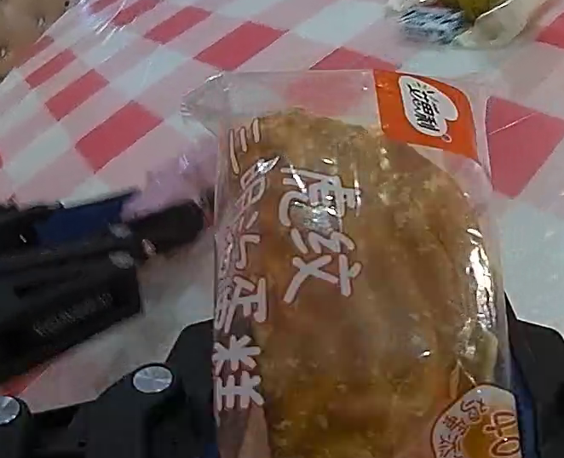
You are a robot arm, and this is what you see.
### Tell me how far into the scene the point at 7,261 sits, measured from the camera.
~15.7 centimeters.

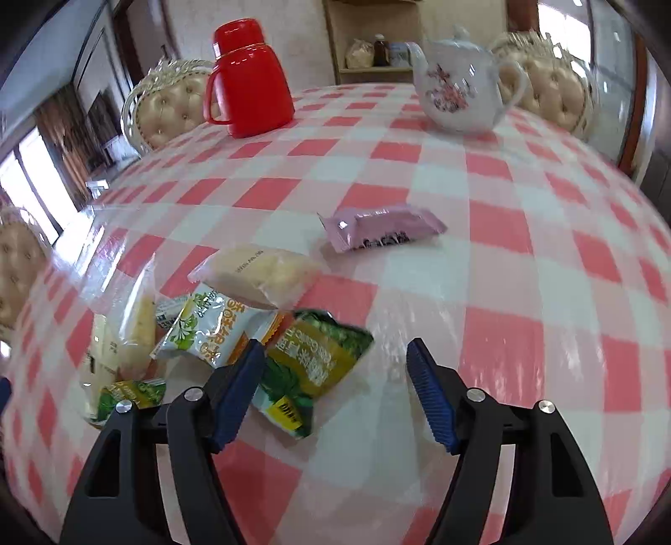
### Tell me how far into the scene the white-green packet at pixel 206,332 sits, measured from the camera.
~11.6 centimeters.

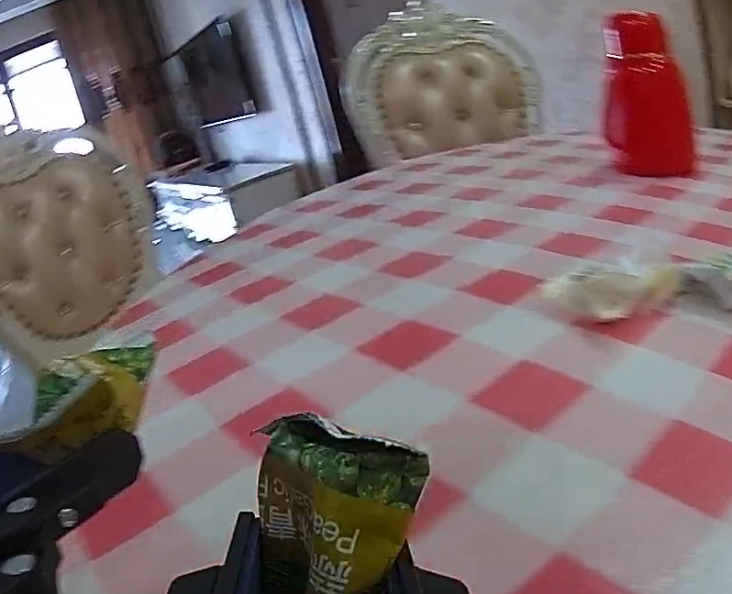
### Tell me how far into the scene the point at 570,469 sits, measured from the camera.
~26.1 centimeters.

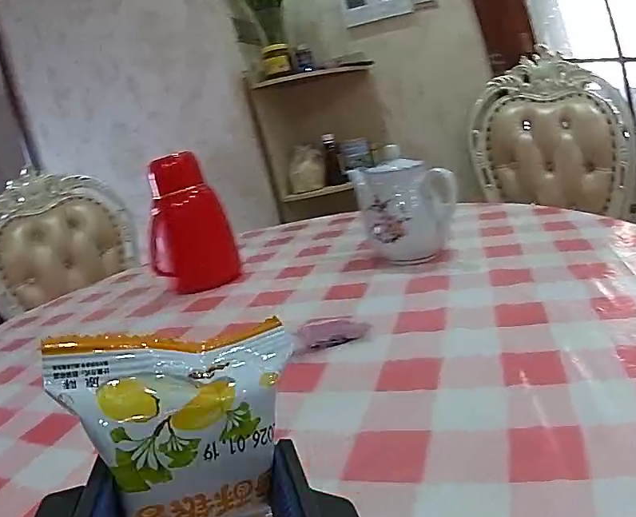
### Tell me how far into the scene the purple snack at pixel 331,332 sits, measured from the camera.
~51.0 centimeters.

